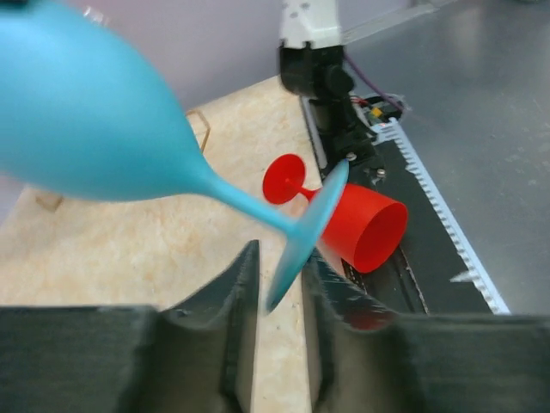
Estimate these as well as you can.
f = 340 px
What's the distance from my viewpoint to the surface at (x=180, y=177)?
It's roughly 5.6in from the lens.
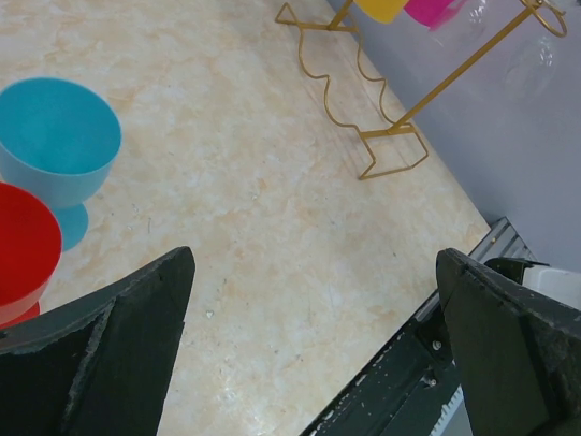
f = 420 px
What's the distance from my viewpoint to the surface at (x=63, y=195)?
It's roughly 12.5in from the lens.
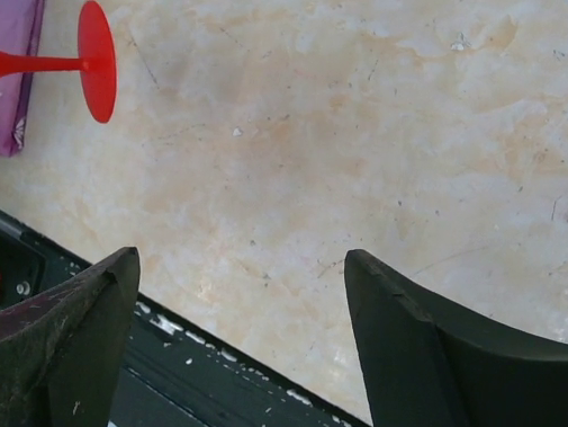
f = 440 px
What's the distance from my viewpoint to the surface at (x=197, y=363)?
It's roughly 14.5in from the lens.
